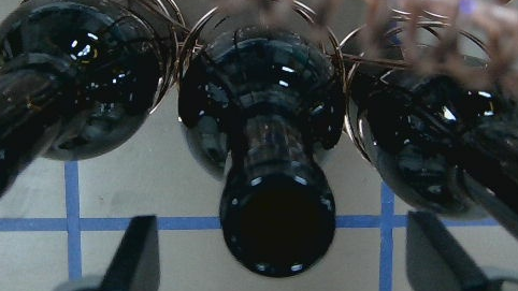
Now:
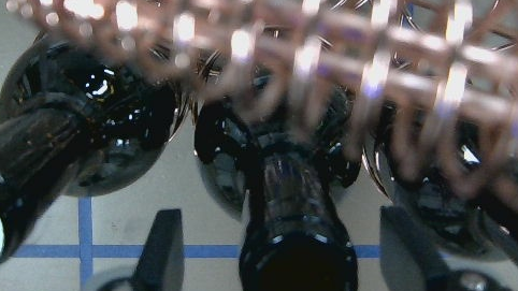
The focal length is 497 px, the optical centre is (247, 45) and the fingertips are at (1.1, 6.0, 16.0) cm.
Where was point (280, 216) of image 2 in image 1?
[260, 161]
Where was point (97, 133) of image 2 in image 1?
[81, 95]
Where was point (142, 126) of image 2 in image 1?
[126, 90]
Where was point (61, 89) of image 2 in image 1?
[45, 50]
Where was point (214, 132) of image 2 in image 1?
[197, 96]
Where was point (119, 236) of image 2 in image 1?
[107, 209]
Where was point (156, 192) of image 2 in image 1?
[143, 165]
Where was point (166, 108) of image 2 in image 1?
[150, 75]
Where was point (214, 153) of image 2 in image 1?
[198, 116]
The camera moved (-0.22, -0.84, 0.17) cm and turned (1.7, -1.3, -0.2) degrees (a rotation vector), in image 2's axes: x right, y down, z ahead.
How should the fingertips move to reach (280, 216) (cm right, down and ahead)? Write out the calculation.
Match in image 1: (260, 161)
Lens distortion: small
Without the rotation = (260, 161) rotated by (-1.7, 1.3, 0.2) degrees = (271, 177)
Shift in y = 177 - 216 = -39 px
Pixels from centre = 177 - 45 = 132 px
Depth = (focal length * move down - pixels from centre * move ahead) / shift = (497 * (-0.84) - 132 * 0.17) / (-39) = (-417.48 - 22.44) / (-39) = -439.92 / (-39) = 11.3 cm
Right of the camera = (x - centre x) * depth / focal length = (280 - 247) * 11.3 / 497 = 0.8 cm
Down from the camera = (y - centre y) * depth / focal length = (216 - 45) * 11.3 / 497 = 3.9 cm
Offset = (right, down, depth) - fingertips = (0.8, 3.9, 11.3) - (1.1, 6.0, 16.0) = (-0.3, -2.1, -4.7) cm
Between the fingers? no
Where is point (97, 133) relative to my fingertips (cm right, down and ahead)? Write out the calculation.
Match in image 1: (81, 95)
Lens distortion: small
Without the rotation = (81, 95) rotated by (-1.7, 1.3, 0.2) degrees = (93, 109)
Shift in y = 109 - 133 = -24 px
Pixels from centre = 109 - 45 = 64 px
Depth = (focal length * move down - pixels from centre * move ahead) / shift = (497 * (-0.84) - 64 * 0.17) / (-24) = (-417.48 - 10.88) / (-24) = -428.36 / (-24) = 17.8 cm
Right of the camera = (x - centre x) * depth / focal length = (97 - 247) * 17.8 / 497 = -5.4 cm
Down from the camera = (y - centre y) * depth / focal length = (133 - 45) * 17.8 / 497 = 3.2 cm
Offset = (right, down, depth) - fingertips = (-5.4, 3.2, 17.8) - (1.1, 6.0, 16.0) = (-6.5, -2.8, 1.8) cm
Between the fingers? no
